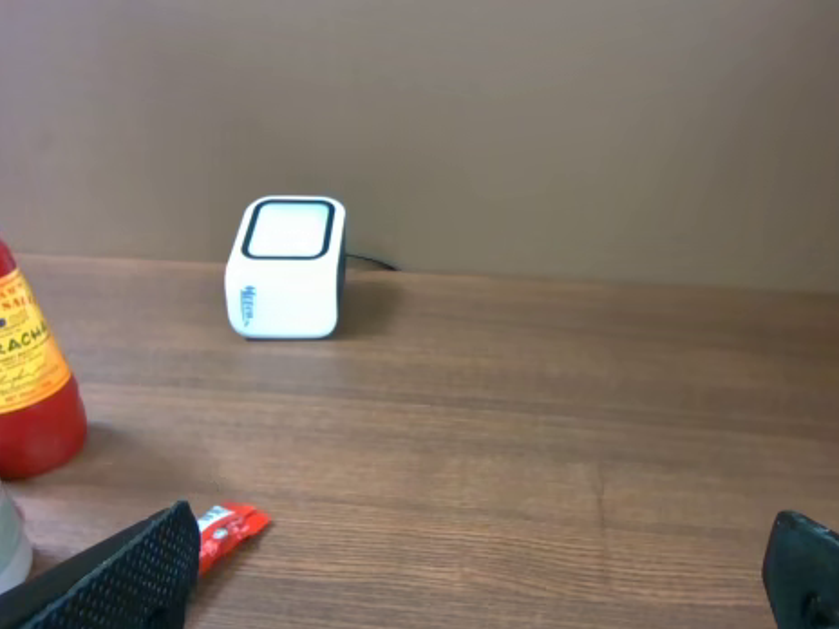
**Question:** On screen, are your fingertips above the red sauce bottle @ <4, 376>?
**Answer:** no

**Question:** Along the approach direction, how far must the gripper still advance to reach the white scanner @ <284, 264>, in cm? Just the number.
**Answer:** 38.0

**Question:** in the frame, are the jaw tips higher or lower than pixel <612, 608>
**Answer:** higher

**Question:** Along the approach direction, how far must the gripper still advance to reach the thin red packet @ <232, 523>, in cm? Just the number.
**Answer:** 16.1

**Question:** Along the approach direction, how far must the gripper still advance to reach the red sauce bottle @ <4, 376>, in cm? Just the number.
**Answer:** 19.6

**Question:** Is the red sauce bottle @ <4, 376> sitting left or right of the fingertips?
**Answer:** left

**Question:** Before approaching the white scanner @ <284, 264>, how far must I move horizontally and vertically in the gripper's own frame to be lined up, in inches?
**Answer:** left 6.4, then down 3.3

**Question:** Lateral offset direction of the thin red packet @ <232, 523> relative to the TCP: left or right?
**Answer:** left

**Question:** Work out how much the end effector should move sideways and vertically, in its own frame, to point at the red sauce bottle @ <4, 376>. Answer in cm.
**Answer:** left 25.6, then down 8.3

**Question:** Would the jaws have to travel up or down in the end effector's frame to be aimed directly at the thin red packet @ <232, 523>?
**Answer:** down

